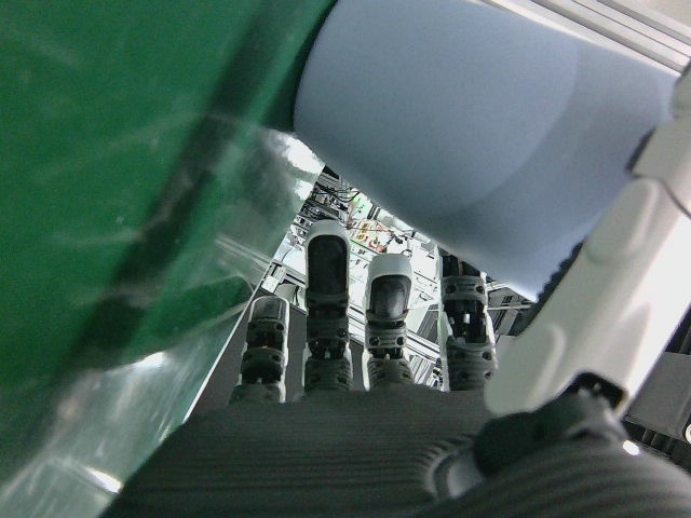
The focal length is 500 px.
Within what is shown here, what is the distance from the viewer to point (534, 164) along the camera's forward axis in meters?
0.140

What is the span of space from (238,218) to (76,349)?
2.55 inches

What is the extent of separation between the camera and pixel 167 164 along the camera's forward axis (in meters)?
0.107

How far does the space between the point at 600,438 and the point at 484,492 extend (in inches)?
0.88

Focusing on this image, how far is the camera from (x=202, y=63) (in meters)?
0.106

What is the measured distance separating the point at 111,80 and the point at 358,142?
76 millimetres

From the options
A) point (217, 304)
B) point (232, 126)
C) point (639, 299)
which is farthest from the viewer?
point (217, 304)

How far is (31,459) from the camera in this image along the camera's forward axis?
0.110 meters

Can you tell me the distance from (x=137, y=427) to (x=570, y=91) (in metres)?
0.168

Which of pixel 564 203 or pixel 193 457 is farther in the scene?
pixel 564 203

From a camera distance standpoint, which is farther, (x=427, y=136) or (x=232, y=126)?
(x=427, y=136)

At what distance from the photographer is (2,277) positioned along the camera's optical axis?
0.330 feet

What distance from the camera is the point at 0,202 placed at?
9.8cm

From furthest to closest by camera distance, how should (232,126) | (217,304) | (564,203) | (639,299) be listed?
(217,304)
(564,203)
(232,126)
(639,299)

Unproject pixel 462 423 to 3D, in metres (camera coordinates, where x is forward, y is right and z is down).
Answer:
(0.113, 0.026, 0.036)

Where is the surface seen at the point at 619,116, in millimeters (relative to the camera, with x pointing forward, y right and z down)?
(137, 75, -40)

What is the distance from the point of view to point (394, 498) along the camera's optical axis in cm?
9.0

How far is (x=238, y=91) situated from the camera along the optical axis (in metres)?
0.113

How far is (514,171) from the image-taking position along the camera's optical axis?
0.463 feet

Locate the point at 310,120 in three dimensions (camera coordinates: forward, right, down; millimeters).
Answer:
(163, -12, -46)

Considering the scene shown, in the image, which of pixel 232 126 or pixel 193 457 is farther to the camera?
pixel 232 126

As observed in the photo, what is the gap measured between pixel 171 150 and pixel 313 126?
6.6cm

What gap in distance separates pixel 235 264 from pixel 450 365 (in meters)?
0.092
